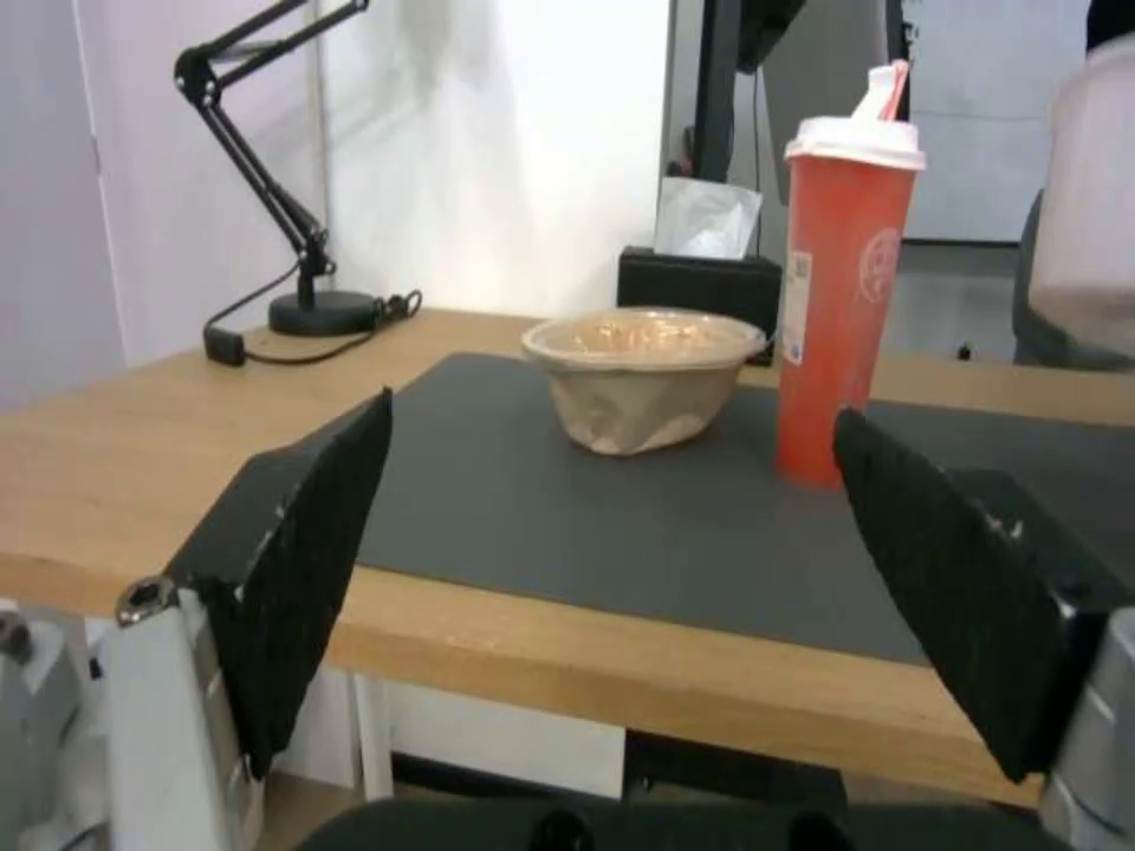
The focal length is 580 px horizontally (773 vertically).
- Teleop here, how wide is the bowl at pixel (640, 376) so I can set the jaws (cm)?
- ~14.7 centimeters
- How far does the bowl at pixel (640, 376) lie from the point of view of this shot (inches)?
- ~15.9 inches
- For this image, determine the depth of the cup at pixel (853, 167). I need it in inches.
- ~14.1 inches
